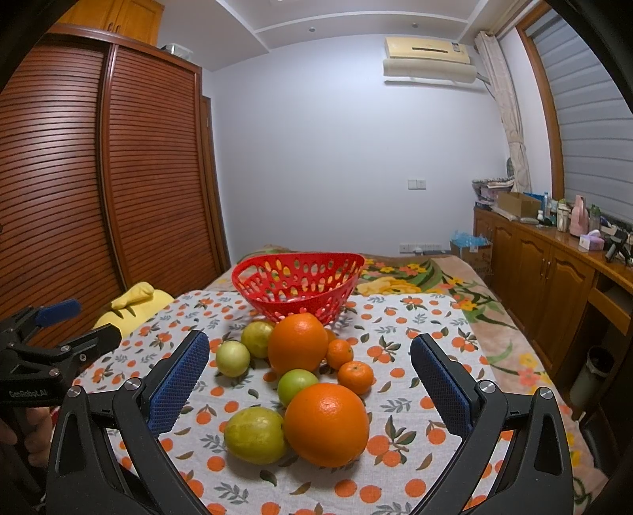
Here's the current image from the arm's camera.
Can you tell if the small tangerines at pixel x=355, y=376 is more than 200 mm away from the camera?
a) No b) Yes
b) Yes

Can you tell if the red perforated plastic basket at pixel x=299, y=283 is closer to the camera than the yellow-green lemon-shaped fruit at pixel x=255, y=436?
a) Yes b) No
b) No

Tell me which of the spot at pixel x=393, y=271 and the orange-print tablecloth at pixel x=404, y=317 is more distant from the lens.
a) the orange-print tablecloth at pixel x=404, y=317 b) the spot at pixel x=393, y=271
b) the spot at pixel x=393, y=271

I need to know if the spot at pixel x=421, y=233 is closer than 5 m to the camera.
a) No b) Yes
b) Yes

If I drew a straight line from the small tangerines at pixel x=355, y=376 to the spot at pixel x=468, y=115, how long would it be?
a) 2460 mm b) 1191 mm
a) 2460 mm

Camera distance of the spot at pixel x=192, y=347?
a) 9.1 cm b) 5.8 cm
a) 9.1 cm

